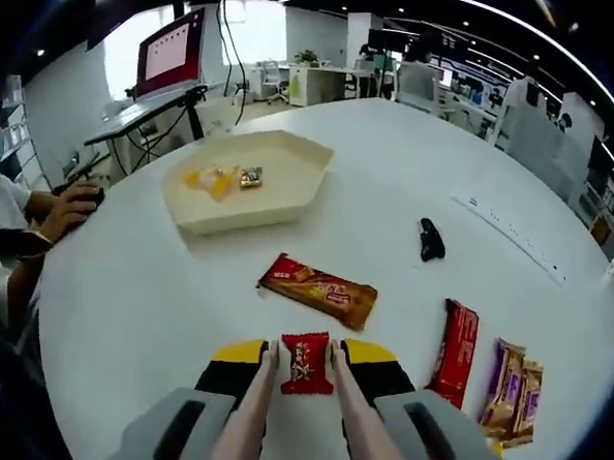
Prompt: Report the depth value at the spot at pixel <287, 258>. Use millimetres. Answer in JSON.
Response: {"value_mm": 170}

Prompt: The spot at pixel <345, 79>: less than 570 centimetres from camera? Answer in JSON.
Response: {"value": true}

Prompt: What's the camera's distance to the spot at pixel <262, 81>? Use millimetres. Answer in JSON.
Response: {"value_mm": 3539}

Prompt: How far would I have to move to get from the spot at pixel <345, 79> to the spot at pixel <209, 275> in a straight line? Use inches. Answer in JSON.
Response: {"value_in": 183.4}

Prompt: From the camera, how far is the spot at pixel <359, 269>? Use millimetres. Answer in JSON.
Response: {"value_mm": 178}

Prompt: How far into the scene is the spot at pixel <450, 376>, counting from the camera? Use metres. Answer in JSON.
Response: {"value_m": 0.098}

